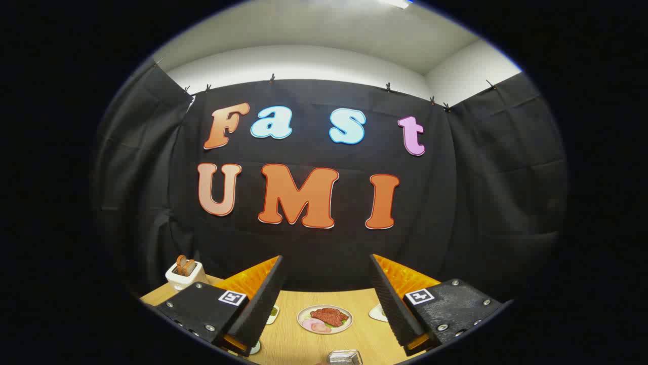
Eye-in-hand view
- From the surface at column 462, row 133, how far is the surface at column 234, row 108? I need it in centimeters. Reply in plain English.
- About 150.6 centimeters.
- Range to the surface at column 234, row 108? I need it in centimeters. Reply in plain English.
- Roughly 76.5 centimeters.
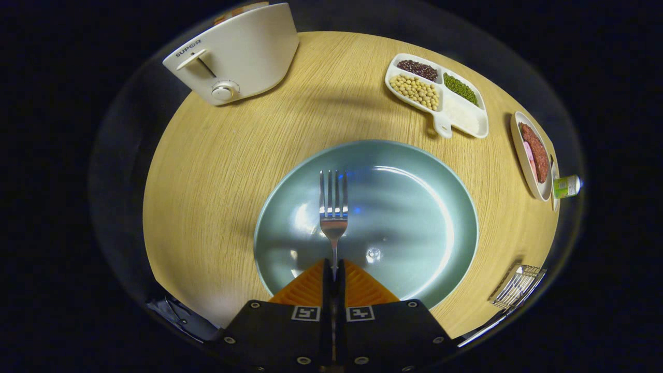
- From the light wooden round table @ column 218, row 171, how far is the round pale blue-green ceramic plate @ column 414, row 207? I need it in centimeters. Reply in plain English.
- About 22.8 centimeters.
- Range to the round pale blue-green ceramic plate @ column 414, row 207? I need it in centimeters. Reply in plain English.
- Roughly 15.1 centimeters.
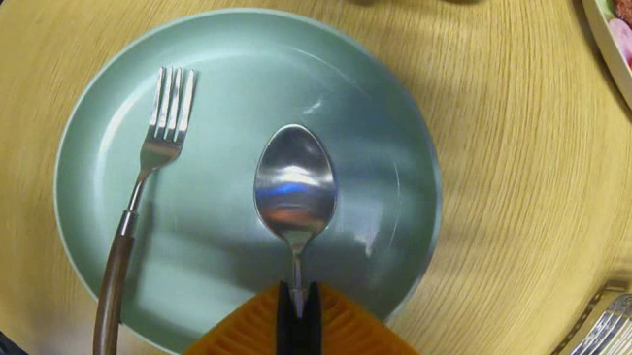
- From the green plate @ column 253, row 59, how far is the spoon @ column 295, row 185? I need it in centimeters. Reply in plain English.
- About 8.2 centimeters.
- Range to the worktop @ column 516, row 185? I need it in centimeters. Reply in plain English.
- Roughly 16.4 centimeters.
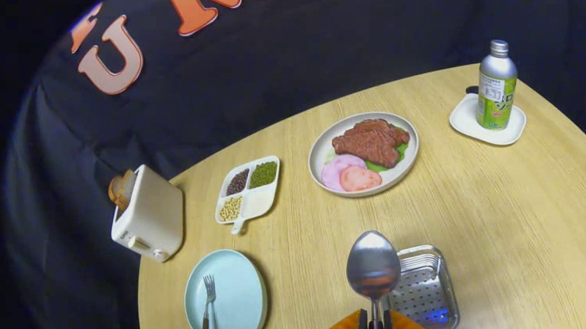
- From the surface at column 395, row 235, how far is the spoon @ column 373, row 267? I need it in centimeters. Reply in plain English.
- About 21.1 centimeters.
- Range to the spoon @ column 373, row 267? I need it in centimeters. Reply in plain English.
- Roughly 13.4 centimeters.
